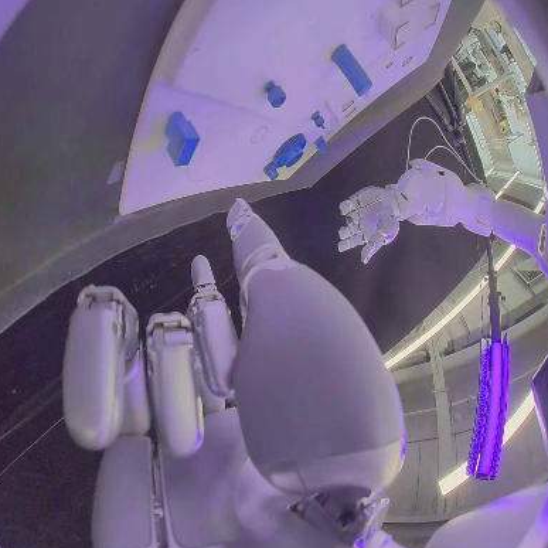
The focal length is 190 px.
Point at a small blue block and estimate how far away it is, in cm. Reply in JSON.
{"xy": [181, 133], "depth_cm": 9.9}
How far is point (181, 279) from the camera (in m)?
0.726
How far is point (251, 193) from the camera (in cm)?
37.4
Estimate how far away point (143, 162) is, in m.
0.120
